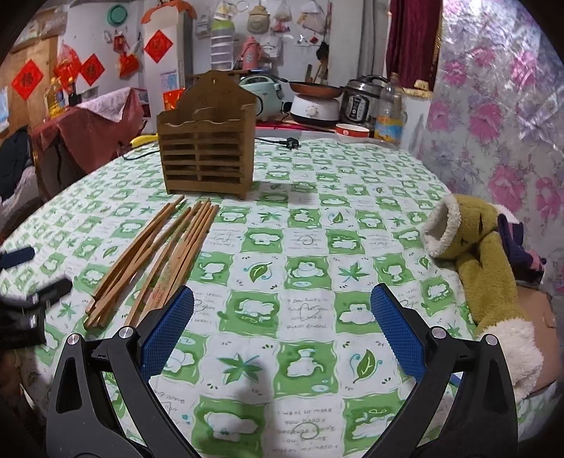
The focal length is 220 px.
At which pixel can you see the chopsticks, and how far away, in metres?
(159,261), 0.212 metres

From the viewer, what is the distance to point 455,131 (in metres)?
0.418

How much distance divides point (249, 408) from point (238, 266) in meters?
0.138

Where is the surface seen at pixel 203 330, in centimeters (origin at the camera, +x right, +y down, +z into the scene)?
(-6.1, 8.1, 14.6)

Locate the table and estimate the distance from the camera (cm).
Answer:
(310, 247), 23.3 cm

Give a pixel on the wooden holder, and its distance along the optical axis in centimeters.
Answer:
[208,155], 29.2 centimeters

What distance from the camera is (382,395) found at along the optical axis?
9.5cm

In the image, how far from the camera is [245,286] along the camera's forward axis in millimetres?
187

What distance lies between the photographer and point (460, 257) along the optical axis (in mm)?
185

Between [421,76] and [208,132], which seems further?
[421,76]

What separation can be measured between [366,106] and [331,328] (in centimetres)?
91.0

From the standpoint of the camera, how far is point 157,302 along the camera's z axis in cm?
16.4

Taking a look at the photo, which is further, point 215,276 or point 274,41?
point 274,41

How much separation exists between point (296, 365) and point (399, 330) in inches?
3.14

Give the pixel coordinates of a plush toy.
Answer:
(479, 268)

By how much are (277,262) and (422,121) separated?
82.8cm

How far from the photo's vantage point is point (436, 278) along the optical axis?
0.176 m

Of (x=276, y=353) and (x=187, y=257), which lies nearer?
(x=276, y=353)

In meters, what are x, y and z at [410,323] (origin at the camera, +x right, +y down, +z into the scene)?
(0.052, 0.039, 0.070)

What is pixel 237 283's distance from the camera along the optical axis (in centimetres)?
19.1

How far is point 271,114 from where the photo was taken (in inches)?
34.75
